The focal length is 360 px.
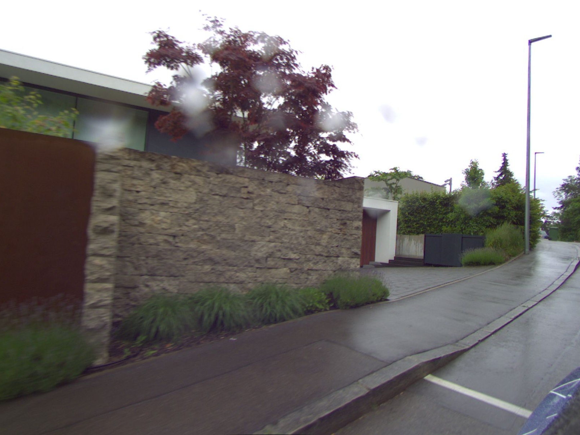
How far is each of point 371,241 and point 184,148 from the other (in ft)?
30.2

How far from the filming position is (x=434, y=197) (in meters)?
17.2

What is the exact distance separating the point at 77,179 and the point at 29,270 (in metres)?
0.86

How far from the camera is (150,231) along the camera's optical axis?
15.5 feet

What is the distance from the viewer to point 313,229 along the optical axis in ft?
19.3

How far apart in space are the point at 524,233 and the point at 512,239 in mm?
636

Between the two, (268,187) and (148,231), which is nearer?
(148,231)

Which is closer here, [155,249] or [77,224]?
[77,224]

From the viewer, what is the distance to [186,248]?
16.1 feet

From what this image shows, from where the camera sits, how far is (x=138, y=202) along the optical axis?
4.66 metres

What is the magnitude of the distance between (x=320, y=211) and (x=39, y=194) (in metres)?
3.99

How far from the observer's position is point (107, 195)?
321 cm

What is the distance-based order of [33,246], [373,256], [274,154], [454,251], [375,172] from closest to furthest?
1. [33,246]
2. [274,154]
3. [454,251]
4. [373,256]
5. [375,172]

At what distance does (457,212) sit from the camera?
15853 millimetres

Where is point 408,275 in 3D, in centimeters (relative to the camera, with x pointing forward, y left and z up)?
(934, -300, -141)

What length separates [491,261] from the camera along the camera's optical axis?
37.9 ft

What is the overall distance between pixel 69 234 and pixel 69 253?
0.16m

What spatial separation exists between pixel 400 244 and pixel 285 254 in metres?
13.7

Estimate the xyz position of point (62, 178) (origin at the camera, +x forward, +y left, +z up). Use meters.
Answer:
(3.14, 2.05, 0.34)

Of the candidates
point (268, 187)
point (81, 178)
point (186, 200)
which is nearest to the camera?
point (81, 178)

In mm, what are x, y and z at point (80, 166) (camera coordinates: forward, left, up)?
(3215, 1931, 453)

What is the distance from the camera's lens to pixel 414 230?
17886mm

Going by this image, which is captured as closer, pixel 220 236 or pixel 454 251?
pixel 220 236
